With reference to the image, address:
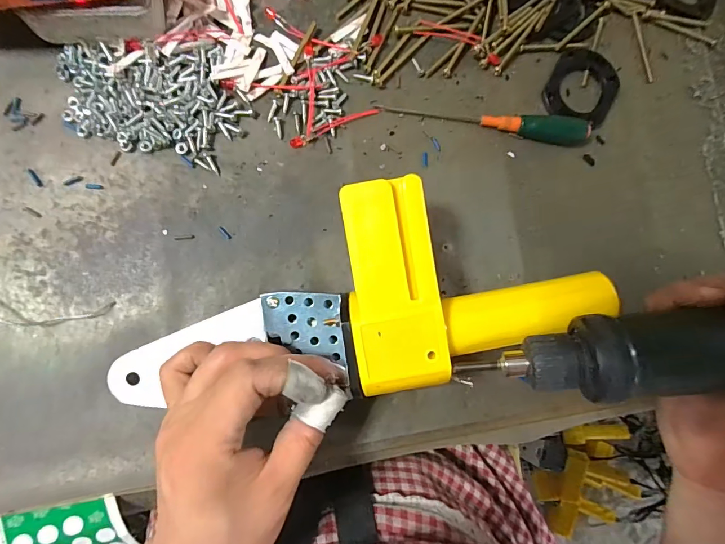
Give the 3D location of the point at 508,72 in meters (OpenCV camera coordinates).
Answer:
(0.106, -0.145, 0.291)

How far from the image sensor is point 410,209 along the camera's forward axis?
0.663 ft

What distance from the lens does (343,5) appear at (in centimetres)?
27.9

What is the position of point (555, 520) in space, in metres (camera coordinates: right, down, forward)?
(0.478, 0.614, 0.990)

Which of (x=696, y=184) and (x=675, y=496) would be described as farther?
(x=696, y=184)

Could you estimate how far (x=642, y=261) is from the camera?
289 mm

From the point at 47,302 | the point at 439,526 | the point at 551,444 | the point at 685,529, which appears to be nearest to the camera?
the point at 685,529

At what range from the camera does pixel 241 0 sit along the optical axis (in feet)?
0.862

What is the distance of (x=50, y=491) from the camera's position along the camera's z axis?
0.738 feet

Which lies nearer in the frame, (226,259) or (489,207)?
(226,259)

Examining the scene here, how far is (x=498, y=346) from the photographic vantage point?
0.216 m

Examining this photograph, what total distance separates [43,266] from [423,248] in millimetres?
222

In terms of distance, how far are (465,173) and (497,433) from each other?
0.593ft

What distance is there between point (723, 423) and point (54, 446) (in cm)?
35.2

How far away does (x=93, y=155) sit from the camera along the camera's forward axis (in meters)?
0.247

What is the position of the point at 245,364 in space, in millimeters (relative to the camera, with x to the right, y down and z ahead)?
(-51, 40, 174)

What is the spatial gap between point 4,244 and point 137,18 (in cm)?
15.4

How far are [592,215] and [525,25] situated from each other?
0.143m

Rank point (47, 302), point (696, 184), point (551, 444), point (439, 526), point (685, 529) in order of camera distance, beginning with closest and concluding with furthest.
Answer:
point (685, 529) < point (47, 302) < point (439, 526) < point (696, 184) < point (551, 444)

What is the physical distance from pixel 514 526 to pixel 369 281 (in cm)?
27.2

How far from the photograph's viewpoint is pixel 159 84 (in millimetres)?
251

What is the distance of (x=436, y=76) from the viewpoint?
282 mm

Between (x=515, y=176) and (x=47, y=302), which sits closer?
(x=47, y=302)
